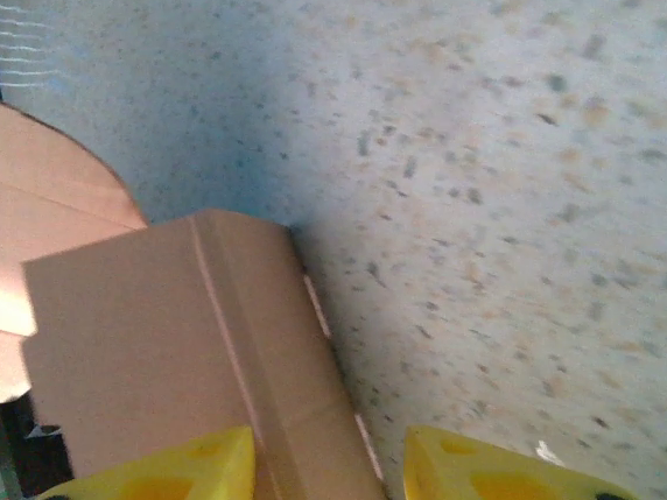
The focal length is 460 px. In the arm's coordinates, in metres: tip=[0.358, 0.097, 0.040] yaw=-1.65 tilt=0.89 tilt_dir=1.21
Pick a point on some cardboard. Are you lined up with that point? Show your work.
Cardboard: pixel (181, 332)
Going straight down, the gripper lands at: (428, 396)
Error right in the image ≈ -0.035 m
Error up in the image ≈ 0.019 m
Image right, in the arm's axes = (cos(yaw), sin(yaw)) = (cos(-1.65), sin(-1.65)) = (-0.079, -0.997)
Image up, in the arm's axes = (-sin(yaw), cos(yaw)) = (0.997, -0.079)
Move = error right × image right + error up × image up = -0.035 × (-0.079, -0.997) + 0.019 × (0.997, -0.079) = (0.022, 0.033) m
Target = tip + move = (0.358, 0.097) + (0.022, 0.033) = (0.380, 0.130) m
Distance to move = √(0.022² + 0.033²) = 0.040 m
Lined up (within 0.02 m)? 0.040 ≥ 0.02, so no
